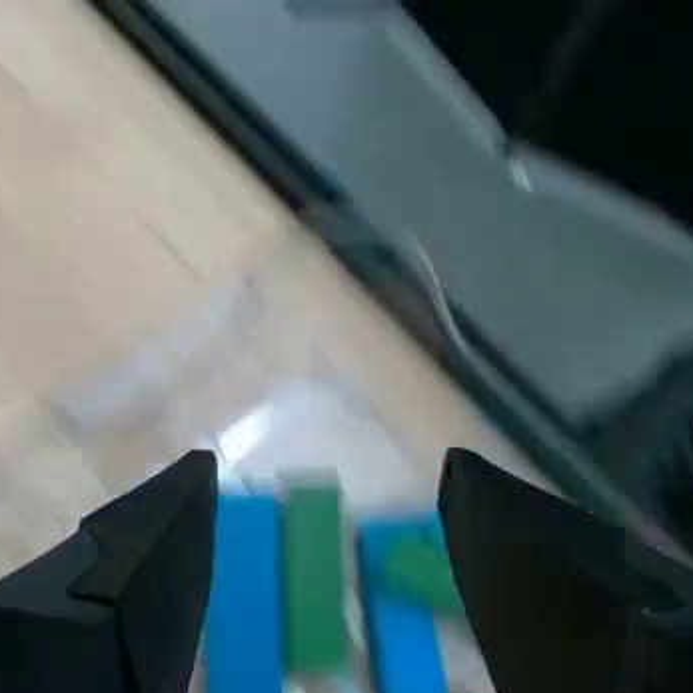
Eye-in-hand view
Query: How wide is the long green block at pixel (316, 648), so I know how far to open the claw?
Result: approx. 23 mm
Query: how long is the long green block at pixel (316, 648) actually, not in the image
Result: approx. 70 mm
